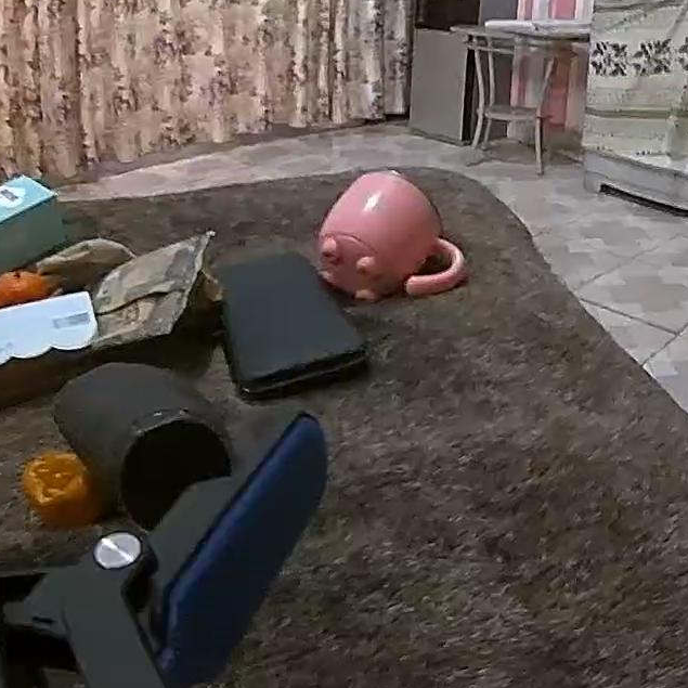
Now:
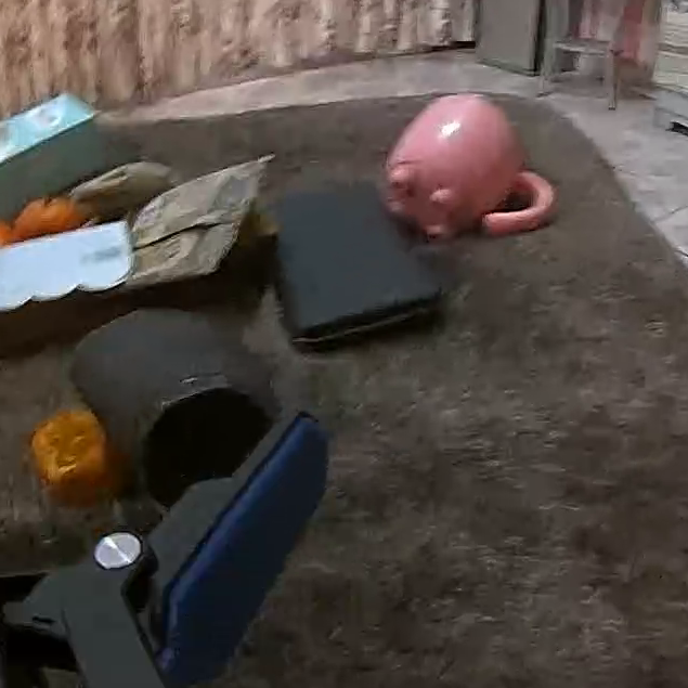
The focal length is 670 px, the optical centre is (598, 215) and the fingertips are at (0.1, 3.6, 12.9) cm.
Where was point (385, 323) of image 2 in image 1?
[320, 374]
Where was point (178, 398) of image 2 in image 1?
[151, 427]
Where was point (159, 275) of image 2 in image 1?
[123, 337]
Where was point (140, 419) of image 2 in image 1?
[117, 448]
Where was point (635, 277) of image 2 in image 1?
[539, 327]
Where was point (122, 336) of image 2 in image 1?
[96, 383]
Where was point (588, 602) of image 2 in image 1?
[497, 595]
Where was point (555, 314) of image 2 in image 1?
[468, 361]
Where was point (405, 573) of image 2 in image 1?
[340, 574]
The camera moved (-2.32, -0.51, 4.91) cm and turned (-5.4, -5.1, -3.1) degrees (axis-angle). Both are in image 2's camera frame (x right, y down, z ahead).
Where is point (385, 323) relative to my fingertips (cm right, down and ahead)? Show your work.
In image 1: (320, 374)
Lens distortion: too large to triangulate
Depth by eye ≈ 30.8 cm
Right of the camera ≈ -10.3 cm
Down from the camera ≈ 5.2 cm
Offset = (right, down, depth) - fingertips = (-10.3, 5.2, 30.8) - (0.1, 3.6, 12.9) = (-10.4, 1.6, 17.9) cm
If I closed now, would that point be between the fingertips? no
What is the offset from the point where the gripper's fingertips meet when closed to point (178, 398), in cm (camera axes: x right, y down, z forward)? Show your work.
In image 1: (151, 427)
Lens distortion: too large to triangulate
Depth by eye ≈ 17.2 cm
Right of the camera ≈ -13.0 cm
Down from the camera ≈ 5.7 cm
Offset = (right, down, depth) - fingertips = (-13.0, 5.7, 17.2) - (0.1, 3.6, 12.9) = (-13.1, 2.1, 4.3) cm
If I closed now, would that point be between the fingertips? no
